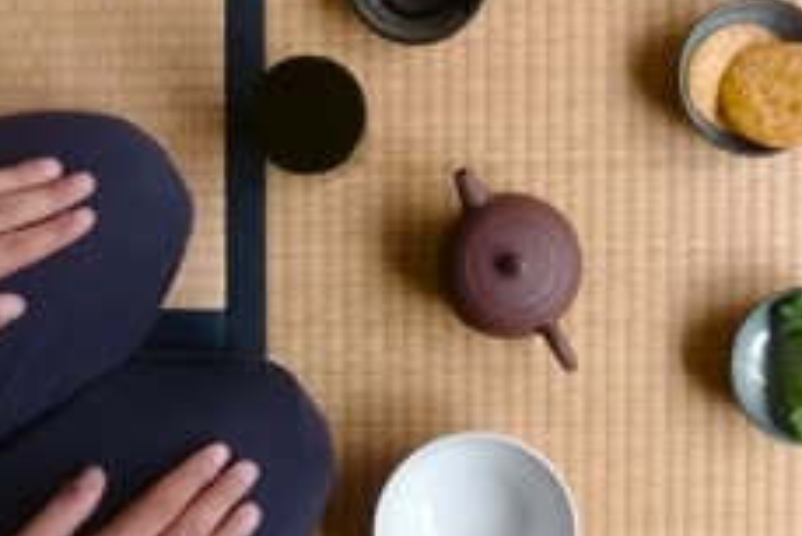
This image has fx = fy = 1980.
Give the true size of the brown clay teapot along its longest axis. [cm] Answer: 13.0cm.
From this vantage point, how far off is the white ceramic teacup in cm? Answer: 119.1cm.
